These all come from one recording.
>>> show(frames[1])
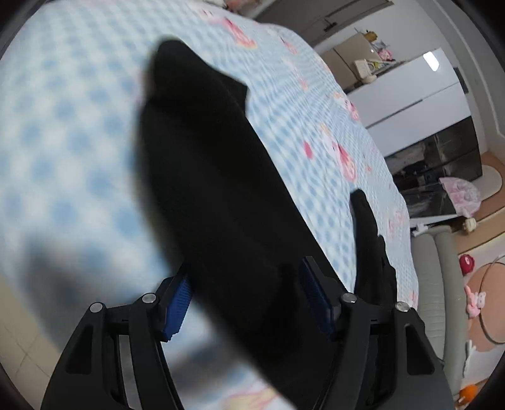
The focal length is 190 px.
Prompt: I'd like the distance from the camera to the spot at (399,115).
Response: The spot at (399,115) sits about 1.33 m away.

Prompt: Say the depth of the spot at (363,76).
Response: 1.31 m, roughly.

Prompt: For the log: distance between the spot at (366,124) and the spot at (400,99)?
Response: Straight line: 0.48 m.

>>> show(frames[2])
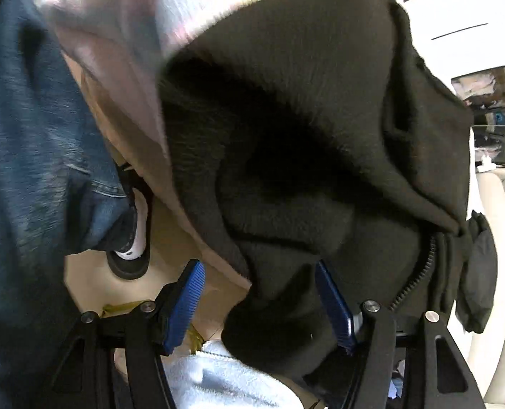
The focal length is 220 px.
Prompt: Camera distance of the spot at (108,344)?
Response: Estimated at 0.06 m.

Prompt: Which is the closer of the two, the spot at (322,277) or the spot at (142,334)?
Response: The spot at (142,334) is nearer.

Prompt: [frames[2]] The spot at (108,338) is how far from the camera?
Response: Roughly 0.06 m from the viewpoint.

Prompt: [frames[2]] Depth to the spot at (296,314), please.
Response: I'd say 0.11 m.

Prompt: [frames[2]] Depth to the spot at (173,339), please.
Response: 0.07 m from the camera.

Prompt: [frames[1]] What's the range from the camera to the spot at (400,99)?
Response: Its depth is about 1.23 m.

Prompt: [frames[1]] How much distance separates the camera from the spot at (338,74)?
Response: Its depth is about 1.46 m.

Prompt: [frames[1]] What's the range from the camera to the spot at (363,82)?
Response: 1.37 m or so.

